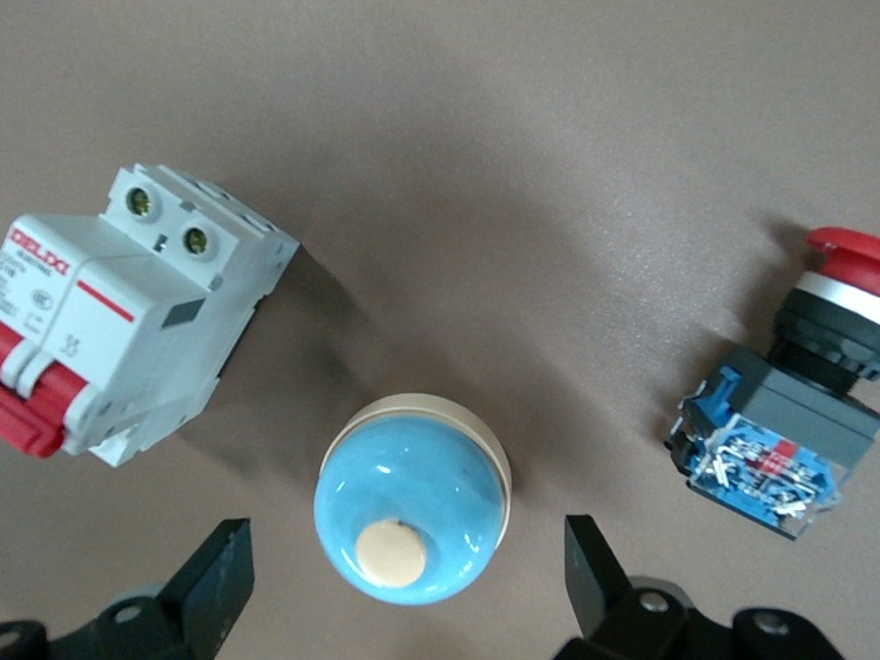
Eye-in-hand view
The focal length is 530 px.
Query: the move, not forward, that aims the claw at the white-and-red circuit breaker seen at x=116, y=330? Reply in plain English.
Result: I'd say 2.4 inches left and 2.6 inches up.
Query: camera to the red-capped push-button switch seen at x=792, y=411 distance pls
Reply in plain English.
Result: I'd estimate 5.3 inches.
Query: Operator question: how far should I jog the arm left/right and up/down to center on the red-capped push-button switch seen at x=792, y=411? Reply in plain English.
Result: 3.9 inches right and 1.7 inches up, then it's aligned.
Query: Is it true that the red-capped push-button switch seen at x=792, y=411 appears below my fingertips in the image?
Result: No.
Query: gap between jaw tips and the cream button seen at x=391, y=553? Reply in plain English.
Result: 0.7 inches away.
